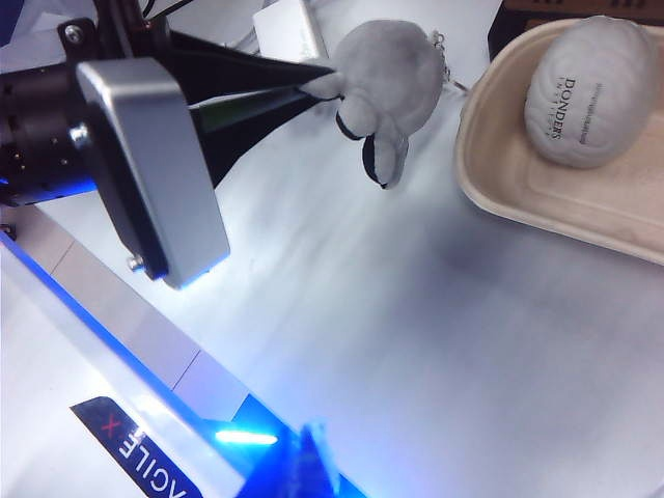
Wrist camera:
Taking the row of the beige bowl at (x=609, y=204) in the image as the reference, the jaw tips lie below it.
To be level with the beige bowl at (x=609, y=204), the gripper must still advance 7.0 in.
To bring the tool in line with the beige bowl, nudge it right.
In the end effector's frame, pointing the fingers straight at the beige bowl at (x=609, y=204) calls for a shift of 6.1 in right and 1.4 in down.
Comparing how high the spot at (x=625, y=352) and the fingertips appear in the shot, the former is higher.
